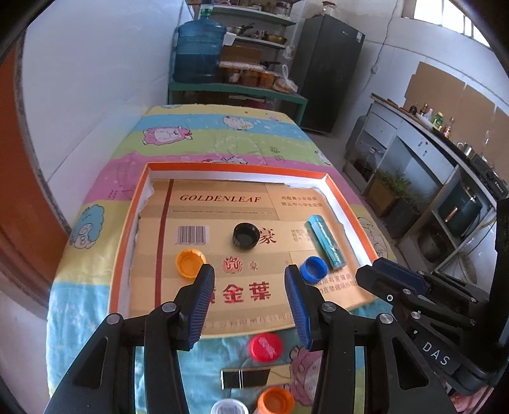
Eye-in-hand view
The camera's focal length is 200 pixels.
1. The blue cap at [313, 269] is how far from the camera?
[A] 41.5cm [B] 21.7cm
B
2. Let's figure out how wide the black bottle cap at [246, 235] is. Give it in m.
0.030m
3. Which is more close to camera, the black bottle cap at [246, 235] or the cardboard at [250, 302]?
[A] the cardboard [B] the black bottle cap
A
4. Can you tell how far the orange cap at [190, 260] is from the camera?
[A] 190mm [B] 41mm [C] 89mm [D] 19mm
A
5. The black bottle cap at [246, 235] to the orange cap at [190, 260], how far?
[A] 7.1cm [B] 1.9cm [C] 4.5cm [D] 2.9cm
A
